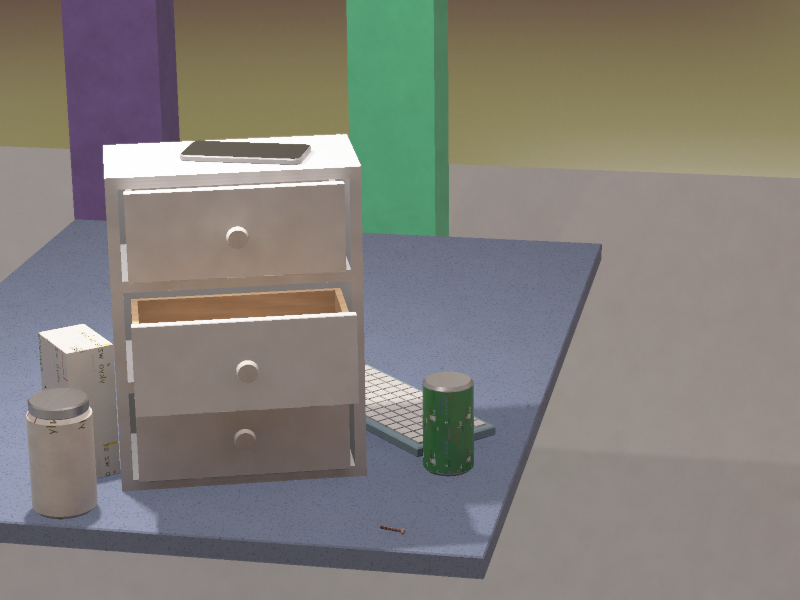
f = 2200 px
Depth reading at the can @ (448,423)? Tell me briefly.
2.79 meters.
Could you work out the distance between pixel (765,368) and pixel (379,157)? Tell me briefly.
Looks like 1.23 meters.
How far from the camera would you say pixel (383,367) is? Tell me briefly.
Depth: 3.20 meters.
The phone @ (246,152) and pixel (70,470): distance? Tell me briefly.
Roughly 0.45 meters.
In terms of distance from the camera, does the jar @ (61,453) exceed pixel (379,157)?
No
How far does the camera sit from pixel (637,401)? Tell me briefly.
Maybe 5.27 meters.
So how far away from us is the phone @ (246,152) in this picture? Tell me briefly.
It's 2.73 meters away.
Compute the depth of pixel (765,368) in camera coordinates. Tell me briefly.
Looks like 5.47 meters.
